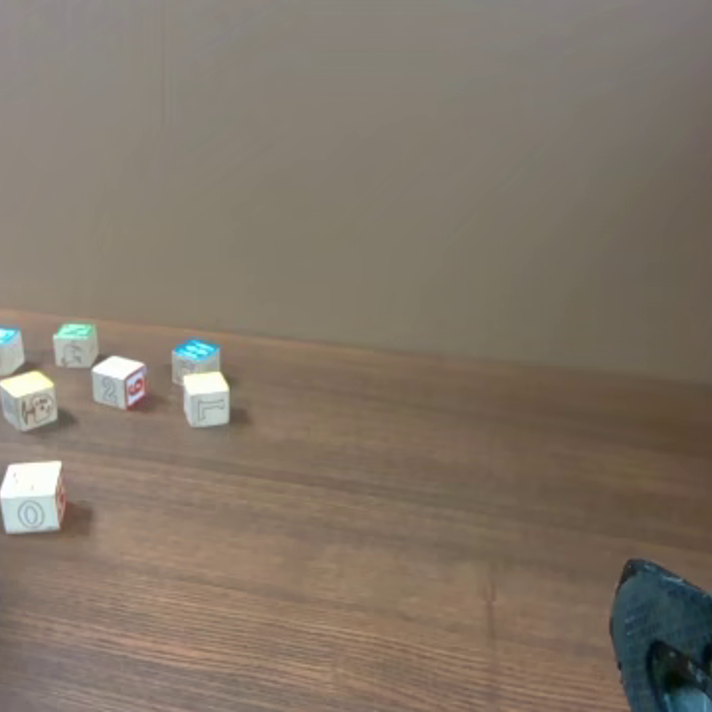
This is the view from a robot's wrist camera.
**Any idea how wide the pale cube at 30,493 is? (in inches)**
1.3 in

